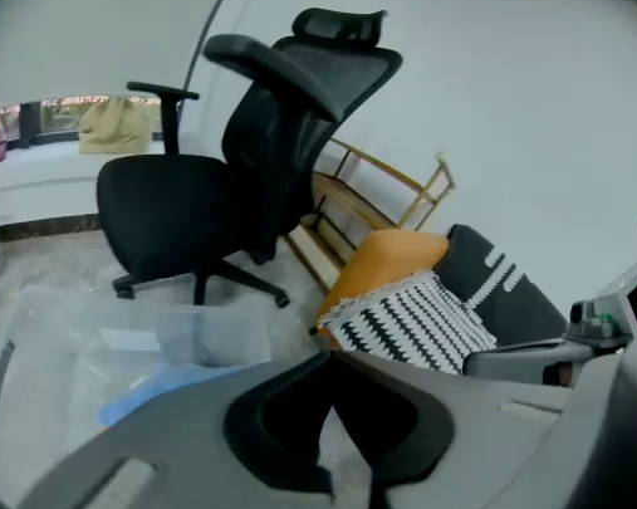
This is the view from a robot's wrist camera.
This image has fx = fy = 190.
How far is the black office chair at (x=217, y=180) from me, looking through this camera?
A) 50.9 centimeters
B) 30.6 centimeters
C) 18.4 centimeters
D) 84.5 centimeters
A
Distance from the orange seat at (x=386, y=255) to the black office chair at (x=217, y=180)?
A) 50.6 centimeters
B) 71.2 centimeters
A
How far does the wooden rack at (x=373, y=192) lie from the point of view of this shot?
A) 184.6 centimeters
B) 114.3 centimeters
B
I'd like the distance from the camera to the orange seat at (x=386, y=255).
A) 86.6 centimeters
B) 43.4 centimeters
B
Find the depth of pixel (x=449, y=376).
A) 10.0 centimeters
B) 5.6 centimeters
B
Distance, the wooden rack at (x=373, y=192) to pixel (x=234, y=118)?
A) 85.9 centimeters
B) 27.3 centimeters
C) 48.5 centimeters
A
